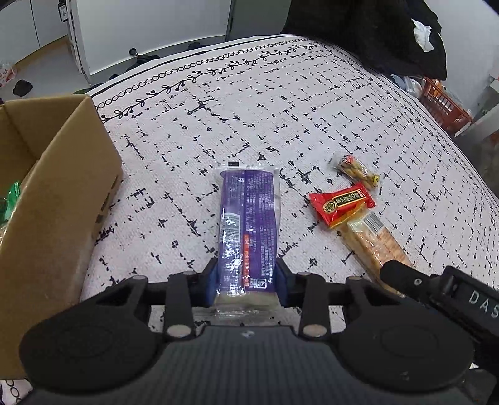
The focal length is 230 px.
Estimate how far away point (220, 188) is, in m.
0.21
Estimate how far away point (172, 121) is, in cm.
24.1
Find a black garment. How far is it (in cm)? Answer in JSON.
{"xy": [376, 30], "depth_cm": 31.8}
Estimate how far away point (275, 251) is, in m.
0.14
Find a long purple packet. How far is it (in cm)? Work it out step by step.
Position in the image: (250, 204)
Endpoints: (219, 231), (278, 232)
Apparent span = sqrt((278 - 219)^2 + (232 - 231)^2) = 59 px
Actual span ≈ 3.6 cm
Distance = focal length * actual span / apparent span = 230 * 3.6 / 59 = 14.0 cm
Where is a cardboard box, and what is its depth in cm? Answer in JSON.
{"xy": [56, 140], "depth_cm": 9.6}
